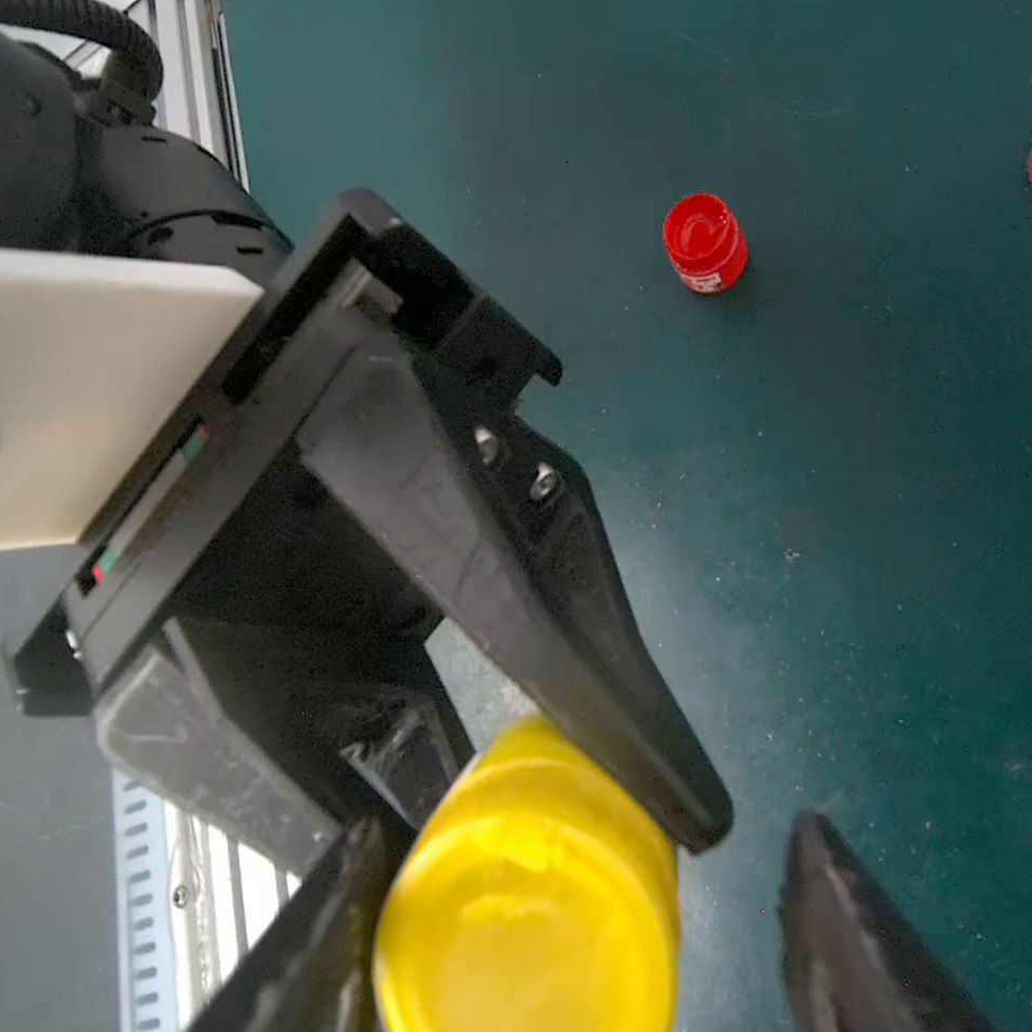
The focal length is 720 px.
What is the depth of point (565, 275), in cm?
38.2
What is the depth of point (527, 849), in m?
0.083
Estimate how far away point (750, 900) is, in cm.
28.3
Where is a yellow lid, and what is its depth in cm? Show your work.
Position in the image: (526, 951)
Edge pixels: (384, 910), (676, 910)
Size in the image = 676 - 384 = 292 px
Actual size ≈ 3.4 cm
Distance from the camera = focal length · actual size / size in the image = 720 · 3.4 / 292 = 8.4 cm
